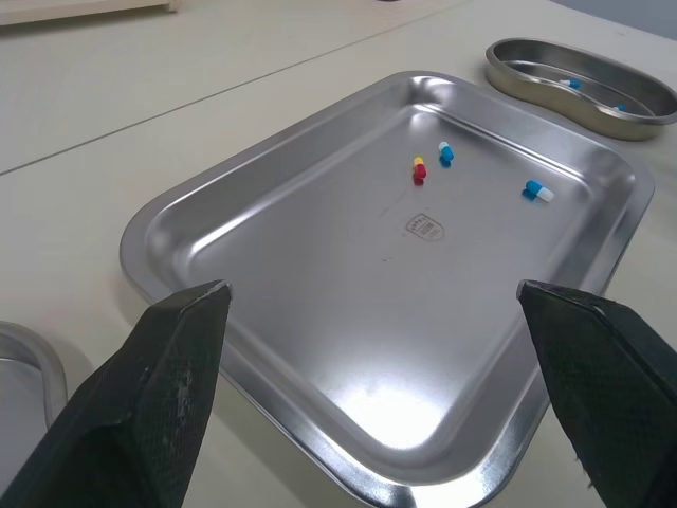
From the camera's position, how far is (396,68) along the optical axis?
1.376 ft

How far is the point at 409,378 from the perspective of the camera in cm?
19.0

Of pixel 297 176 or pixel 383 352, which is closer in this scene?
pixel 383 352

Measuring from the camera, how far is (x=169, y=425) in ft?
0.213

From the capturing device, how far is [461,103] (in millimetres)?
348

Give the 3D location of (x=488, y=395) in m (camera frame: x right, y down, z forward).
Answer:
(0.066, 0.063, 0.188)

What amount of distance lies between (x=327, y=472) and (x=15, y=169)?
0.934ft

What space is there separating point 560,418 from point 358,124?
268 millimetres

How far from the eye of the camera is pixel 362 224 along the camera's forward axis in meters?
0.256

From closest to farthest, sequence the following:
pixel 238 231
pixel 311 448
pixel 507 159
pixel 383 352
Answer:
pixel 311 448, pixel 383 352, pixel 238 231, pixel 507 159

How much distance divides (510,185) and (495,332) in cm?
13.2

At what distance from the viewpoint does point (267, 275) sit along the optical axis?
8.78 inches

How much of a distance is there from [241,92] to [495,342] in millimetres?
292

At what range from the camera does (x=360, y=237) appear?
0.813 ft

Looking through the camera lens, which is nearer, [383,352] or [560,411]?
[560,411]

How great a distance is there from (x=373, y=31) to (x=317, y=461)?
0.482 metres

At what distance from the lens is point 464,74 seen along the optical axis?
0.421 metres

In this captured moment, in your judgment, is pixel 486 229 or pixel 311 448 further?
pixel 486 229

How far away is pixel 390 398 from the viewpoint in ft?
0.598

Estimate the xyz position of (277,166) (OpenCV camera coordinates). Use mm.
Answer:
(-41, -57, 265)

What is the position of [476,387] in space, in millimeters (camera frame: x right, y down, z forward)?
(62, 60, 189)

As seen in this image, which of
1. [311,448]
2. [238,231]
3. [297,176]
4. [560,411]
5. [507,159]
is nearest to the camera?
[560,411]

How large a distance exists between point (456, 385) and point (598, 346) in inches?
4.91
